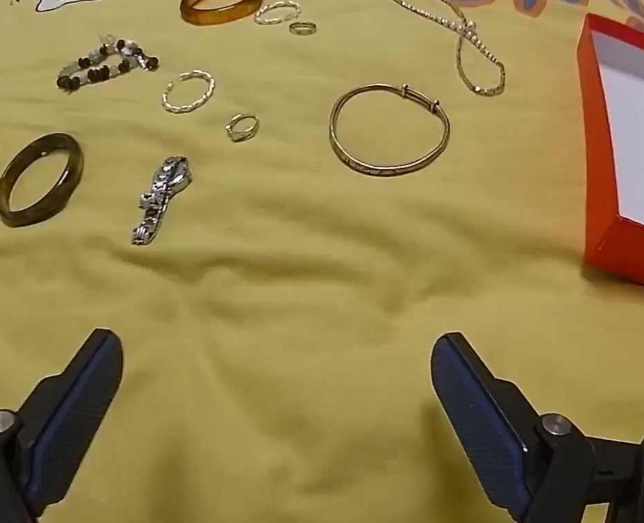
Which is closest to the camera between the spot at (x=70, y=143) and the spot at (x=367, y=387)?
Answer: The spot at (x=367, y=387).
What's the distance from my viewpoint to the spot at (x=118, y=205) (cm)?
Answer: 21.8 centimeters.
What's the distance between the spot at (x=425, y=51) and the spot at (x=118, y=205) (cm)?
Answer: 22.6 centimeters.
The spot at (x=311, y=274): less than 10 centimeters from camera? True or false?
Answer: False.
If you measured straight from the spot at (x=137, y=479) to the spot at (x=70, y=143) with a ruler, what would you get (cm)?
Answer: 22.1 centimeters.
